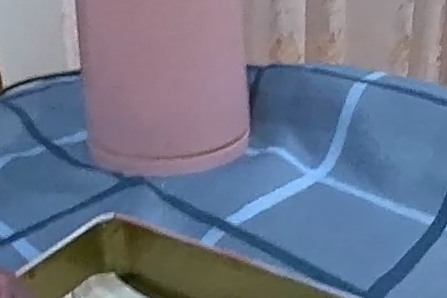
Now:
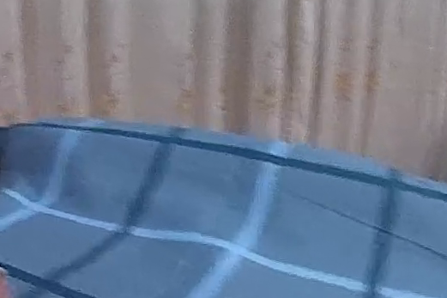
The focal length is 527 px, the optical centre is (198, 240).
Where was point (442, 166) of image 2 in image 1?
out of view
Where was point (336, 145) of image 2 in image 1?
out of view
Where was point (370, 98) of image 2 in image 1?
out of view
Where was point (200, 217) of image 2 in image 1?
out of view
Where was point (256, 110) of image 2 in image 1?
out of view
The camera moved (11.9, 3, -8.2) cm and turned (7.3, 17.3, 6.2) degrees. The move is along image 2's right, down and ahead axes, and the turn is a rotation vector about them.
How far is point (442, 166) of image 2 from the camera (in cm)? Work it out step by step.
Match in image 1: out of view, so can't triangulate
Estimated depth ≈ 230.5 cm
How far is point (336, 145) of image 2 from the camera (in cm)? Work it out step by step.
Match in image 1: out of view, so can't triangulate
Estimated depth ≈ 181.2 cm
